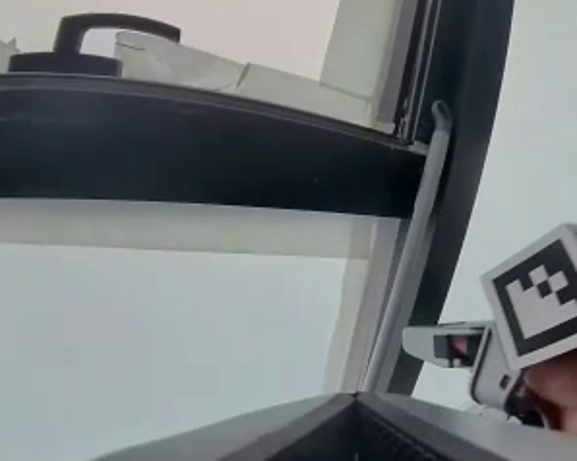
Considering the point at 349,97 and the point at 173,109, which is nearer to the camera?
the point at 173,109

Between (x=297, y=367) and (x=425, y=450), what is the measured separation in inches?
17.78

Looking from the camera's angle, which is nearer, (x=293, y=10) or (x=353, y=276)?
(x=293, y=10)

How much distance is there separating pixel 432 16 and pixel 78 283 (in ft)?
1.760

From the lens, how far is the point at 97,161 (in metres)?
0.245

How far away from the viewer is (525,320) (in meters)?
0.124

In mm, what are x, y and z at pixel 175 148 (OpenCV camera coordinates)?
(-106, -76, 266)

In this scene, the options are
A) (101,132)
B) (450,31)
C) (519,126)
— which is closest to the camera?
(101,132)

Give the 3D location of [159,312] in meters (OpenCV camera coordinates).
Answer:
(-0.168, 0.104, 0.365)

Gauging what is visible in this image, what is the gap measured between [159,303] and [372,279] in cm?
31.2

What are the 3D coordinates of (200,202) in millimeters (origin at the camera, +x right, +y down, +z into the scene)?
(-88, -28, 292)

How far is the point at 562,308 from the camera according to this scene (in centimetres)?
10.6

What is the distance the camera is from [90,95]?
0.739 feet

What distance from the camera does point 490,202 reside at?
1.632 ft

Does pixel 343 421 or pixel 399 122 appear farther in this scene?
pixel 399 122

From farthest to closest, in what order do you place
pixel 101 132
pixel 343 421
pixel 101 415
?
pixel 101 415 → pixel 101 132 → pixel 343 421

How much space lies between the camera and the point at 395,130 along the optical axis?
1.151 ft

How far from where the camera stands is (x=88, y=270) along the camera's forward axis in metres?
0.317

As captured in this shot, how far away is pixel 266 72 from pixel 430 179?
24.0 cm

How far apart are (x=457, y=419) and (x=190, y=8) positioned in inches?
16.01

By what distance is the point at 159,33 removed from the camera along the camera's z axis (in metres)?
0.267

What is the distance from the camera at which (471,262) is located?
52.4 cm

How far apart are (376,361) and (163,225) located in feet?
1.164
